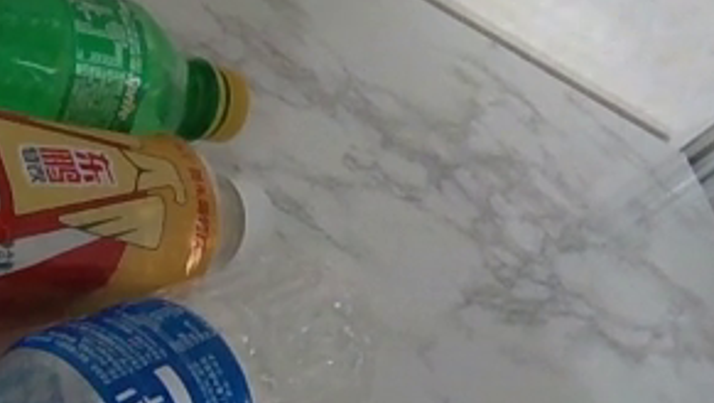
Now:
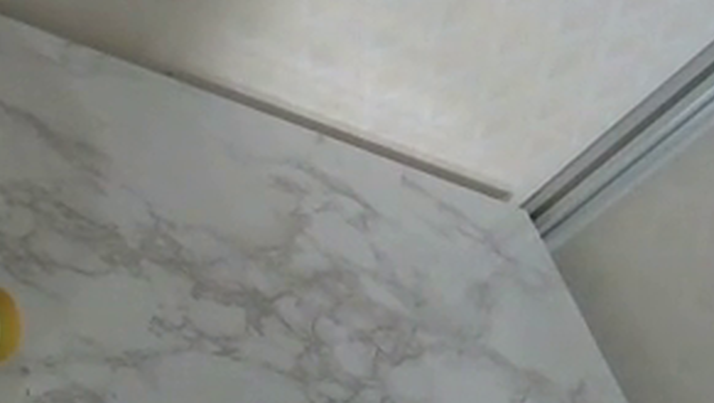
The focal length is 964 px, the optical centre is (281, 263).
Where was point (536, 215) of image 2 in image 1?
[695, 159]
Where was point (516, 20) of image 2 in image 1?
out of view
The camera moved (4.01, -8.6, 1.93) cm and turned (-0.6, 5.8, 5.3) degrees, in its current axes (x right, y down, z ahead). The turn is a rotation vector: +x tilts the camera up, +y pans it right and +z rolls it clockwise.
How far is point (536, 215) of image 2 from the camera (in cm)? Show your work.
In image 1: (695, 159)
Lens distortion: small
With the camera's turn undone = (695, 159) rotated by (0.6, -5.8, -5.3) degrees = (573, 121)
Shift in y = 121 - 215 = -94 px
Pixels from centre = 121 - 263 = -142 px
Depth = (focal length · move down - pixels from centre · move ahead) / shift = (964 · (-8.6) - (-142) · 1.93) / (-94) = (-8290.4 - (-274.06)) / (-94) = -8016.34 / (-94) = 85.3 cm
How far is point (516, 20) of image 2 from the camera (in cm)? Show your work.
In image 1: out of view, so can't triangulate
Estimated depth ≈ 67.4 cm
